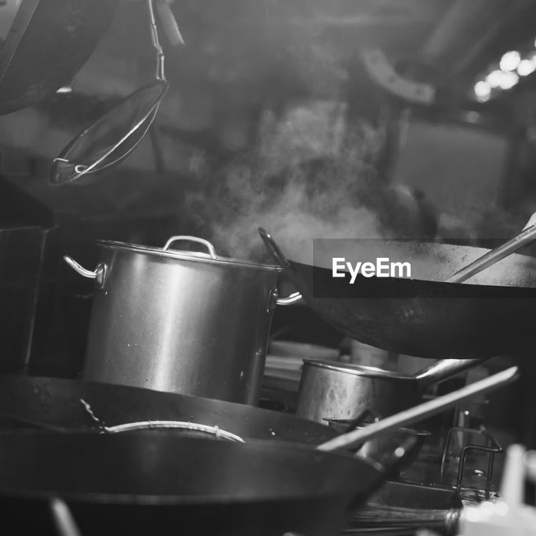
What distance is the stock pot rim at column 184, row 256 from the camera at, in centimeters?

162.7

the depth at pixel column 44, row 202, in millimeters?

1923

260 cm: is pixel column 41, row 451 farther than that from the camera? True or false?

False.

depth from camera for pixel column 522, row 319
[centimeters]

140.9

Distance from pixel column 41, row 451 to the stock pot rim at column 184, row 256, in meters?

0.549

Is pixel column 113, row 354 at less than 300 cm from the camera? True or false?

True.

